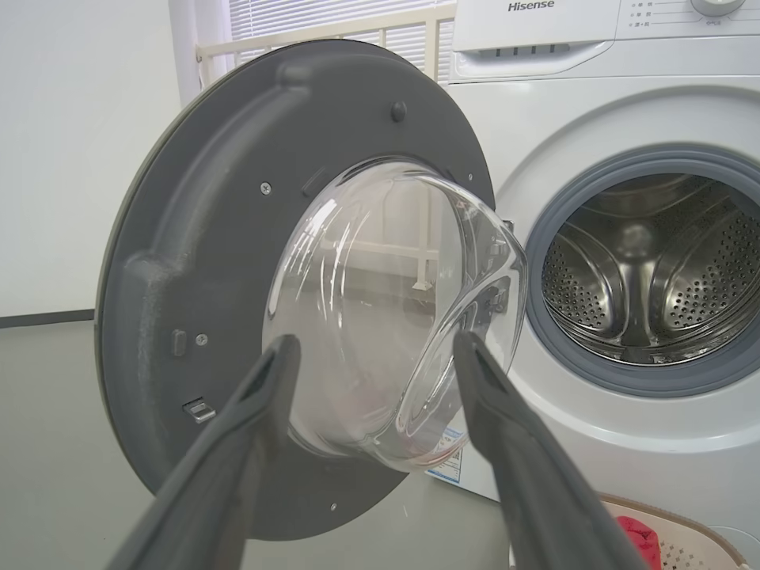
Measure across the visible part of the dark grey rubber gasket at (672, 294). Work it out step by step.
Actual size ≈ 33.9 cm
Edge pixels: (672, 146), (672, 397)
Size in pixels = 397 - 146 = 251 px
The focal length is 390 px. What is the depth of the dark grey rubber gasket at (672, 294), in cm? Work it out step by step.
Distance = focal length × actual size / size in pixels = 390 × 33.9 / 251 = 52.7 cm
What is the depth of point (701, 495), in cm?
54.6
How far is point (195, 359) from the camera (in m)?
0.240
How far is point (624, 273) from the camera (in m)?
0.846
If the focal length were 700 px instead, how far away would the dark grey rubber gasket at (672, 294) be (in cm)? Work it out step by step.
Distance = focal length × actual size / size in pixels = 700 × 33.9 / 251 = 94.5 cm
